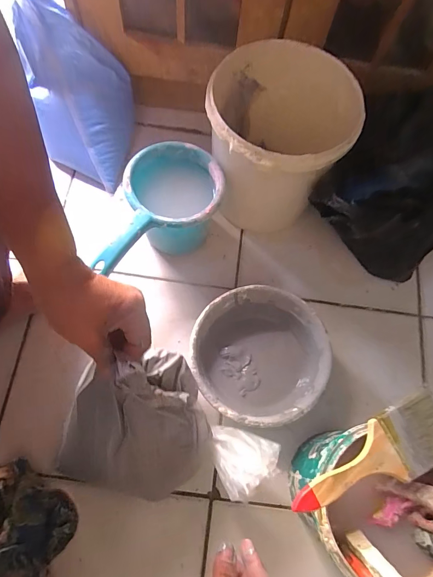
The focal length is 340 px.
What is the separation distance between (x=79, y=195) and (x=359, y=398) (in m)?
0.601

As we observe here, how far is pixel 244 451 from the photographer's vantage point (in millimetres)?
396

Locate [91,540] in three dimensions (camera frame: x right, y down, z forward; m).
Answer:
(-0.172, 0.346, 0.433)

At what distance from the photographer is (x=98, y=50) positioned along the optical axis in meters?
0.585

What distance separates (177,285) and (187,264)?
0.136ft

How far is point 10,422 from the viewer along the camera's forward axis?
471mm

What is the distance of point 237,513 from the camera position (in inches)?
17.59

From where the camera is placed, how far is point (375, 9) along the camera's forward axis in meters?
0.659

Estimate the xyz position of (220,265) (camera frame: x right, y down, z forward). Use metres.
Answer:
(0.007, -0.034, 0.590)

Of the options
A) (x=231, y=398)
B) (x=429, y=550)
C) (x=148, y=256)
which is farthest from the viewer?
(x=148, y=256)

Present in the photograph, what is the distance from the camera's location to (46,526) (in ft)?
1.411

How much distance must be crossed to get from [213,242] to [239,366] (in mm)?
222

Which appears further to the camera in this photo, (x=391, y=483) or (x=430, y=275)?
(x=430, y=275)

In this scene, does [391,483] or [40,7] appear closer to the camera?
[391,483]

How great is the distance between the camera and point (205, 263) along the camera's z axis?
1.940 feet

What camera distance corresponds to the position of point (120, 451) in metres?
0.389

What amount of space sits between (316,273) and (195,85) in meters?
0.400

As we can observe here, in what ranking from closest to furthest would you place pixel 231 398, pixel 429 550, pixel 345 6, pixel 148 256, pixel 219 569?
pixel 219 569
pixel 429 550
pixel 231 398
pixel 148 256
pixel 345 6

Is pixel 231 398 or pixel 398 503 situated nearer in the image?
pixel 398 503

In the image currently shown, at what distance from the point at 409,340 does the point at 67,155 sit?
66.1cm

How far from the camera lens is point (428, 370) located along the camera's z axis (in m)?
0.543

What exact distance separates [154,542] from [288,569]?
184 mm

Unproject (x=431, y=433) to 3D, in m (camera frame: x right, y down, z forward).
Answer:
(0.224, 0.153, 0.347)
